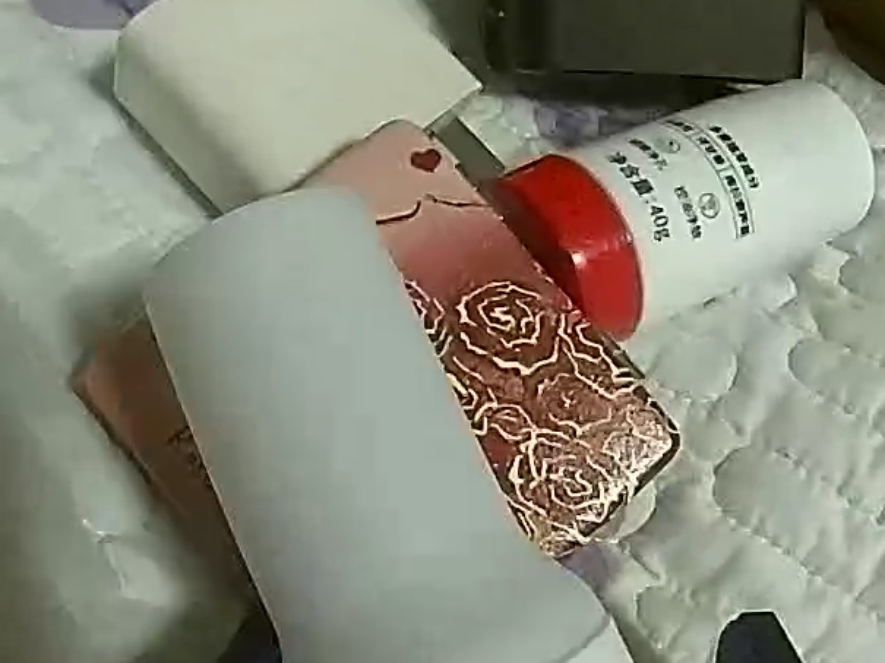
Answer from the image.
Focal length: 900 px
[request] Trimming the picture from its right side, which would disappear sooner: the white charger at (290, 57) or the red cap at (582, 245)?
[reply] The red cap
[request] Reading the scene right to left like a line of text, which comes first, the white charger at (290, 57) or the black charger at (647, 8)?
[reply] The black charger
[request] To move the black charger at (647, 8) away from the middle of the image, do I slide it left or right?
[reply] Right
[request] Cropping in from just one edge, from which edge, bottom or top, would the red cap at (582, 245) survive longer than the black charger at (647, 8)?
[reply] Top
